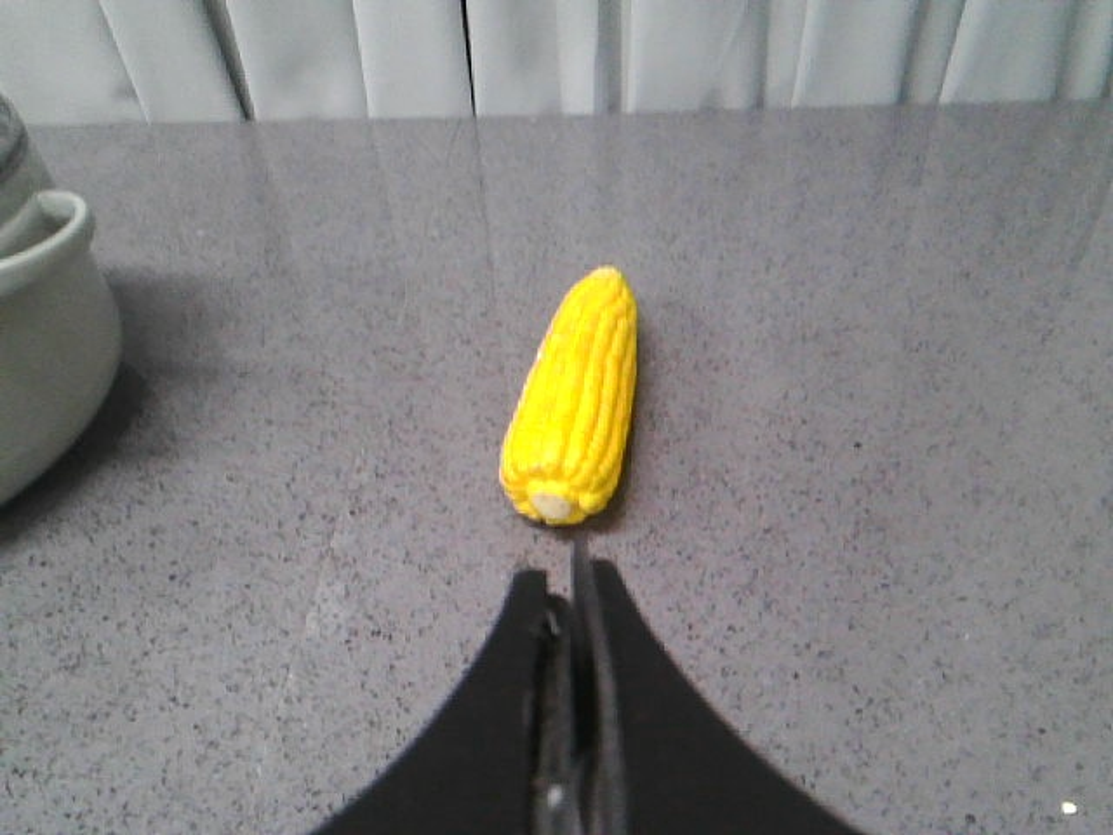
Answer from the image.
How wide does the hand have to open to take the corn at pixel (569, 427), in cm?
4.9 centimetres
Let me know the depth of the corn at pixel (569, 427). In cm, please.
35.6 centimetres
